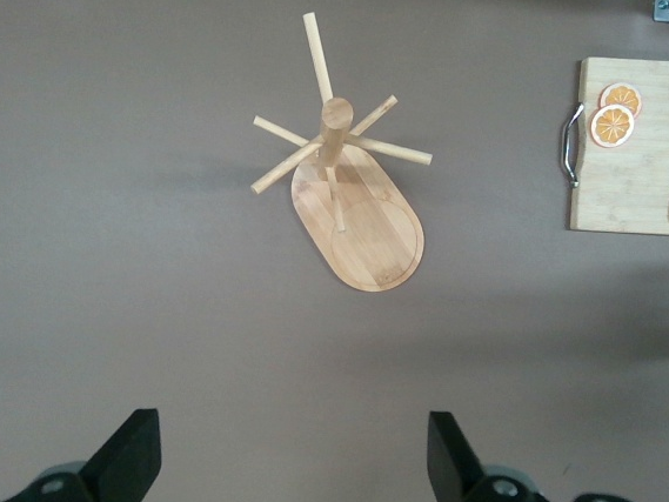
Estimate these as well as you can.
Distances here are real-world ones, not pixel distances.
Input: Calculate the distance from the spot at pixel (126, 368) to the spot at pixel (480, 477). A rough figure will do.
Output: 62 centimetres
Input: Determine whether the spot at pixel (480, 477) or the spot at pixel (196, 273) is closer to the camera.
Output: the spot at pixel (480, 477)
Input: How much distance separates the camera from the spot at pixel (41, 142)? A rough figure will do.
Output: 61 centimetres
Input: I need to know if the spot at pixel (502, 176) is closer than 40 centimetres to the camera.
Output: no
